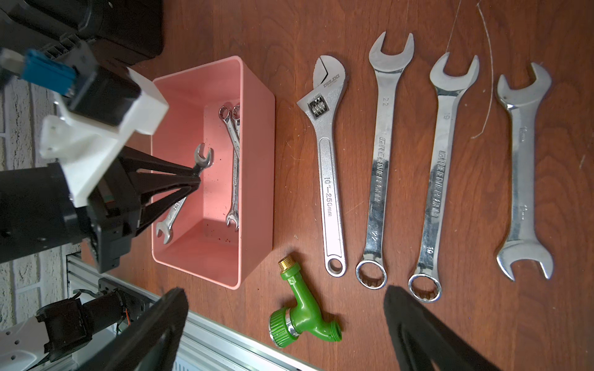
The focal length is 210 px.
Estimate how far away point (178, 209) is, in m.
0.288
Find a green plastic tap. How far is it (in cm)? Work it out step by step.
Location: (302, 308)
Opposite edges: (269, 327), (314, 298)
Apparent size = sqrt((314 - 269)^2 + (327 - 298)^2) = 54 px
True size: about 6.6 cm
Distance = focal length * true size / apparent size = 210 * 6.6 / 54 = 25.7 cm
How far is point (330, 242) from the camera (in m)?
0.250
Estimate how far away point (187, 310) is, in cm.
9.4
